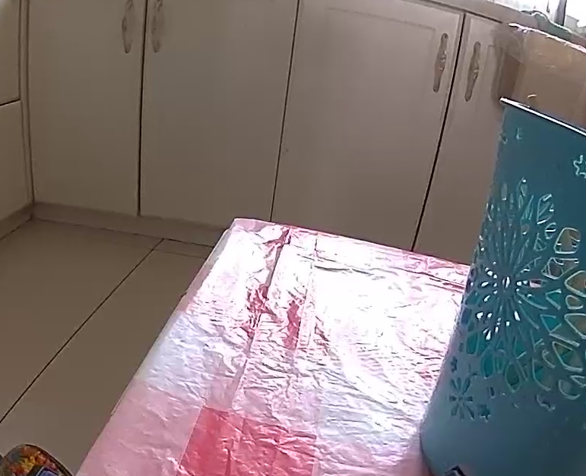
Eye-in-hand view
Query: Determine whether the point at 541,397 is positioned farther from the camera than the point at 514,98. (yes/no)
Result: No
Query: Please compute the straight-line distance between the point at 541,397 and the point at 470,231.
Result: The distance from the point at 541,397 to the point at 470,231 is 42 inches.
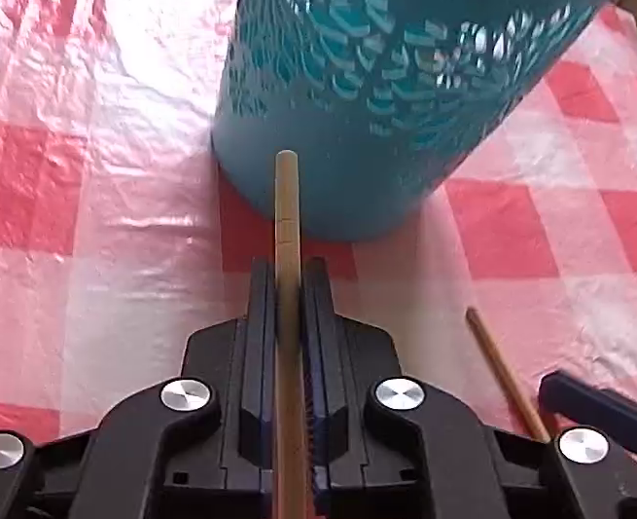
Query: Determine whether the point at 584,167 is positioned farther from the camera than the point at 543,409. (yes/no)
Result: Yes
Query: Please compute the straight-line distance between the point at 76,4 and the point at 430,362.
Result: The distance from the point at 76,4 to the point at 430,362 is 9 inches.
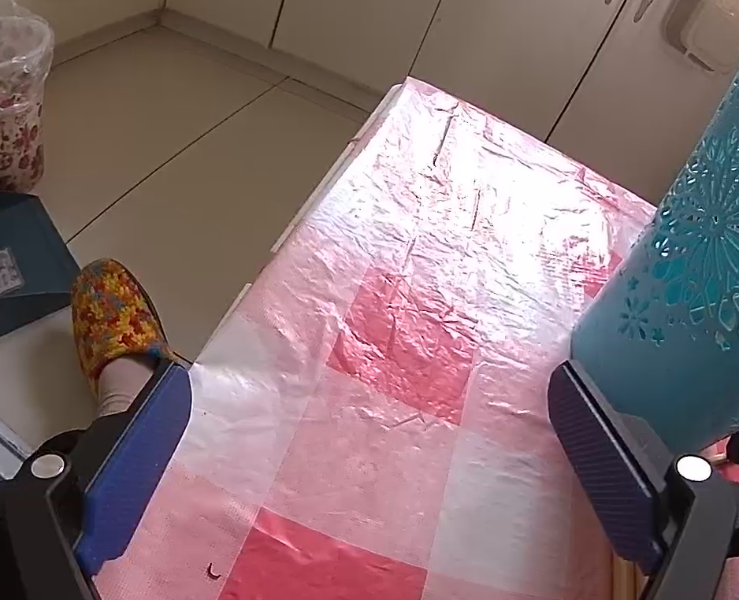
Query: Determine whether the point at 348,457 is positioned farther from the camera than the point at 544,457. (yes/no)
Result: No
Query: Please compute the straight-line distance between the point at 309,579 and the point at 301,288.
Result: The distance from the point at 309,579 to the point at 301,288 is 4 inches.
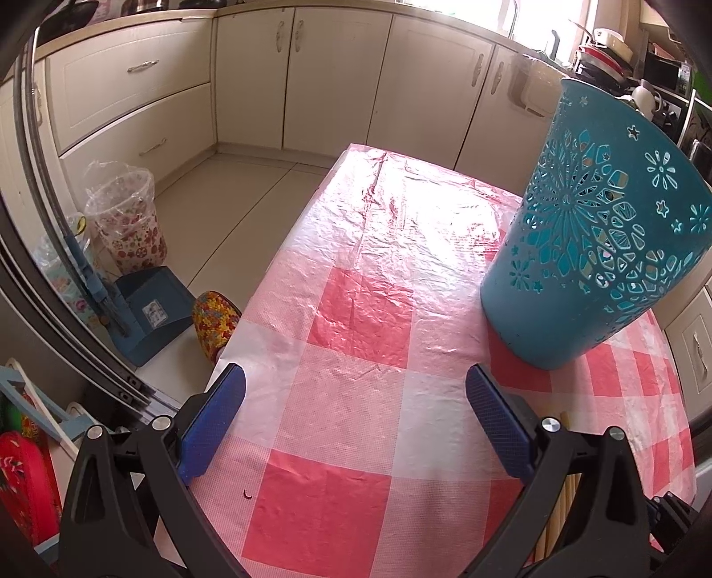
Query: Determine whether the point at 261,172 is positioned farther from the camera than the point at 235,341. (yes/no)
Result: Yes
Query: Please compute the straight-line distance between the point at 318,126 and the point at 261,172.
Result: The distance from the point at 318,126 to the point at 261,172 is 12 inches.
